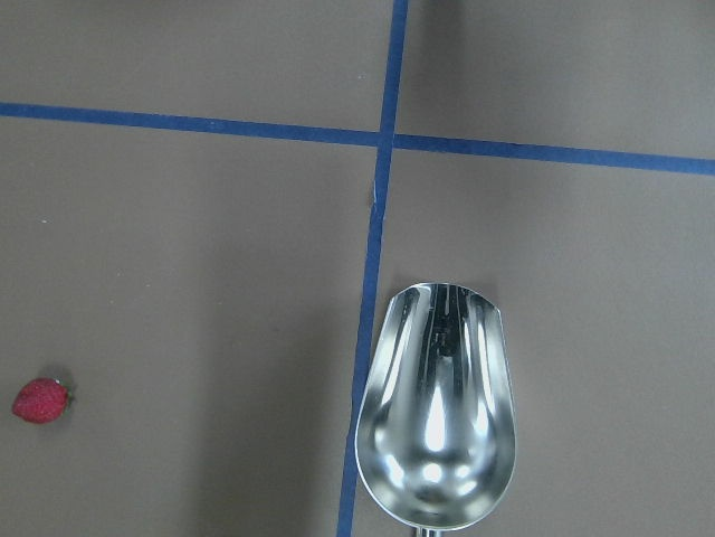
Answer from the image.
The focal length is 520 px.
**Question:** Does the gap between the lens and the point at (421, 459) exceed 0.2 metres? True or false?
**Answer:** True.

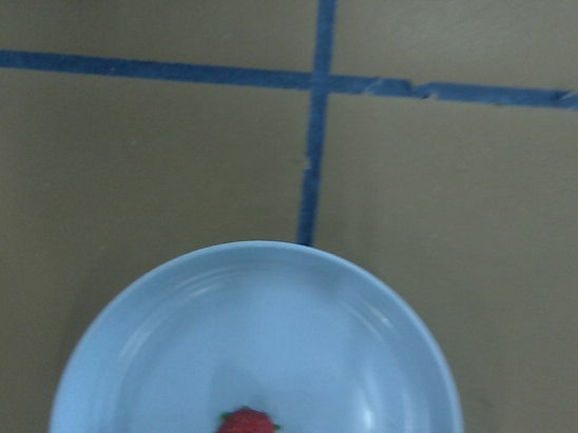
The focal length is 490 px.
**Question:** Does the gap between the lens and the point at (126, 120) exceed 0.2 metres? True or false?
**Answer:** True.

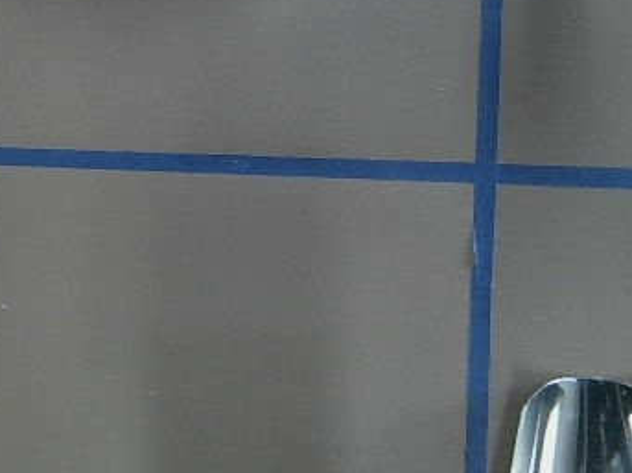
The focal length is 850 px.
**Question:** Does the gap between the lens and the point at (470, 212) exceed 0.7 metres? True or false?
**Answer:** False.

